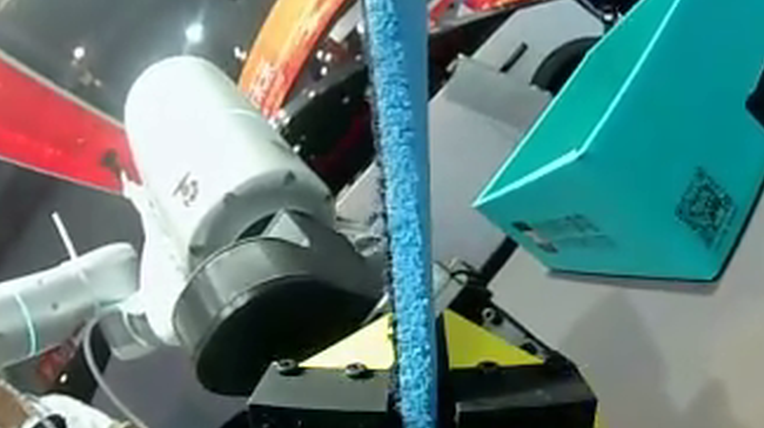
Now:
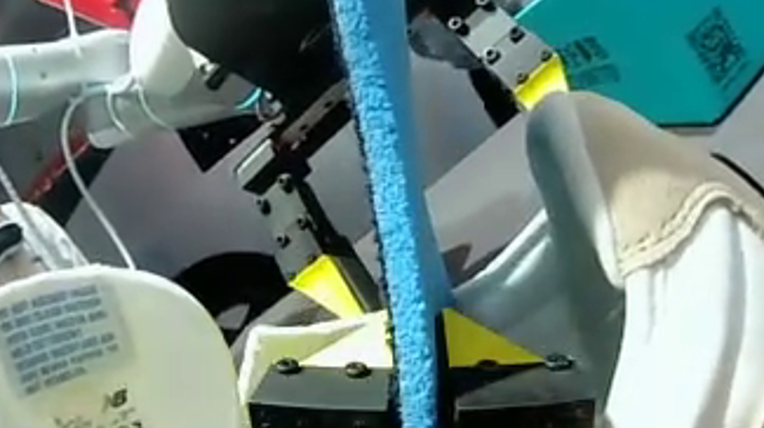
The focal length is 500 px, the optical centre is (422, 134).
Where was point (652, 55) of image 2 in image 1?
[643, 230]
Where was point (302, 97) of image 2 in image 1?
hidden
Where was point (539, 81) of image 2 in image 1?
hidden
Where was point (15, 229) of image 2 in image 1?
[57, 419]
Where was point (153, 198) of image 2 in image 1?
[177, 358]
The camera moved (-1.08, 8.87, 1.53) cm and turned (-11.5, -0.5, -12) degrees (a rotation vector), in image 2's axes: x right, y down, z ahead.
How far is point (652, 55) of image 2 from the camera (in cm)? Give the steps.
Match in image 1: (643, 230)
Lens distortion: too large to triangulate
Depth: about 31.7 cm
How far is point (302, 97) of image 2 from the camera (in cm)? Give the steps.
Match in image 1: hidden, so can't triangulate
Depth: about 21.2 cm
